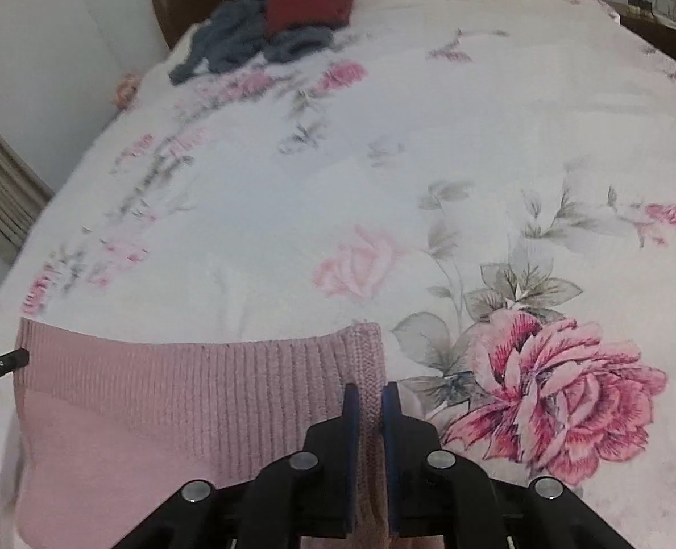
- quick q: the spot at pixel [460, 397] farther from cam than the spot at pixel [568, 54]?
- No
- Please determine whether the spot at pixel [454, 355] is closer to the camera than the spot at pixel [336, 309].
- Yes
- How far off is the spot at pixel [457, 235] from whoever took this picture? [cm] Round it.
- 25 centimetres
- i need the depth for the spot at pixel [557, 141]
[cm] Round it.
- 28 centimetres
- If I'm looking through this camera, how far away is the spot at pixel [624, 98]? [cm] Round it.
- 29 centimetres
